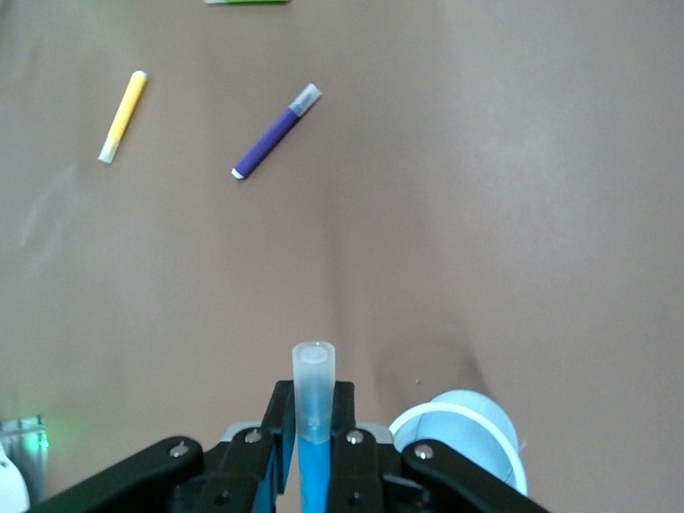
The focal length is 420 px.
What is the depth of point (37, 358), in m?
0.552
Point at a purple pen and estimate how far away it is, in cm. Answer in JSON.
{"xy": [310, 95], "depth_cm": 44.9}
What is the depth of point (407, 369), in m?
0.365
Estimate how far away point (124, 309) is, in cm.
50.7
